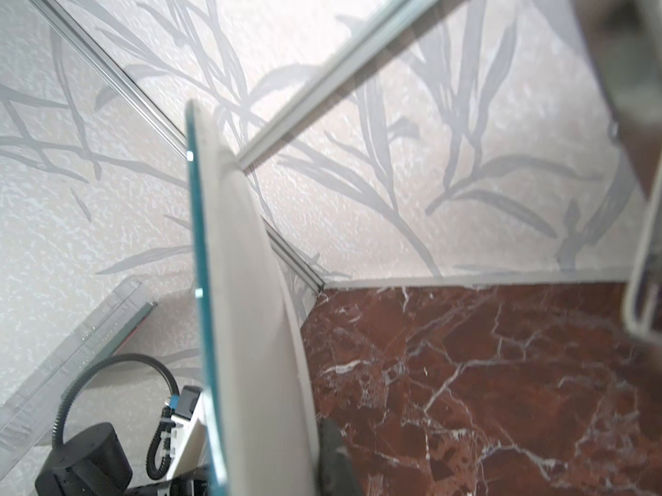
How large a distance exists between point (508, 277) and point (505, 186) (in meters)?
0.147

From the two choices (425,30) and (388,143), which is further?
(388,143)

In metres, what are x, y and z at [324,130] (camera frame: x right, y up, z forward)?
(-0.015, 0.182, 0.525)

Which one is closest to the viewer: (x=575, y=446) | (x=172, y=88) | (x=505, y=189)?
(x=575, y=446)

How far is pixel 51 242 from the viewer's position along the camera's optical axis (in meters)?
0.584

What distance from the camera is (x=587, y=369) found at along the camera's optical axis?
37.3cm

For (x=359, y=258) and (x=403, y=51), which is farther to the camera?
(x=359, y=258)

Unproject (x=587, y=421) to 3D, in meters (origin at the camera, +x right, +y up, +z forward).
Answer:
(0.252, -0.162, 0.343)

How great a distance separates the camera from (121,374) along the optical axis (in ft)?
2.062

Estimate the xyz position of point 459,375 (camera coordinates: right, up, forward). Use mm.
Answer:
(174, -167, 459)

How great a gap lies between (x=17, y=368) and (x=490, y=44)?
0.881m

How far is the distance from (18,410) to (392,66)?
815 mm

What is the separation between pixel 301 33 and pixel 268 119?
0.556ft

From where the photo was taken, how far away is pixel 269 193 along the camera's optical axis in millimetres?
742

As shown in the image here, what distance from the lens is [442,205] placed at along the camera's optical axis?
1.714 ft

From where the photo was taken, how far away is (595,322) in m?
0.400

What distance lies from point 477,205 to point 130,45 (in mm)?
704

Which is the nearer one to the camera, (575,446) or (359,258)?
(575,446)

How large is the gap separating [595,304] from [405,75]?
1.126 ft

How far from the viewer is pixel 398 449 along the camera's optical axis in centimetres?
44.1

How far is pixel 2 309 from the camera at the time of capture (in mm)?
527

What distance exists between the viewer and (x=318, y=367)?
0.668 meters

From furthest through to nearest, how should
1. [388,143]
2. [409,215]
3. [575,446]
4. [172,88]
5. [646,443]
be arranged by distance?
1. [172,88]
2. [409,215]
3. [388,143]
4. [575,446]
5. [646,443]
